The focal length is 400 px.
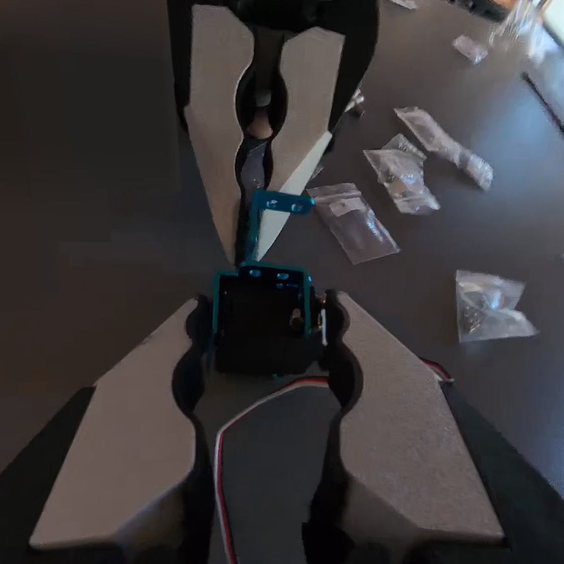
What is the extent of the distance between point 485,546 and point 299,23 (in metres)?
0.201

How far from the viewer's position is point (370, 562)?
53mm

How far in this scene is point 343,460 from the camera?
0.071m

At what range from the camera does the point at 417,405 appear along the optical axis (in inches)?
3.33

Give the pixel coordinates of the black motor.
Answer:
(261,330)

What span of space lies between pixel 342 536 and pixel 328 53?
7.72 inches

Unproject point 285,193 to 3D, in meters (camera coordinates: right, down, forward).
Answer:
(0.001, -0.032, 0.164)

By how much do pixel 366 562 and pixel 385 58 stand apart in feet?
1.620

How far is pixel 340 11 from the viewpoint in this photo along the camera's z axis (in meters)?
0.184

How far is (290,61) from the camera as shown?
0.179m

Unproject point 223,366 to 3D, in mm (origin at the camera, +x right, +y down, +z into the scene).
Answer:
(-22, 33, 147)

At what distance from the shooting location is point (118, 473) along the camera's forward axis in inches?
2.65

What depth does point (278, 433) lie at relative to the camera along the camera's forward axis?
0.548 feet

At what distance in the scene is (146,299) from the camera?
0.605 feet
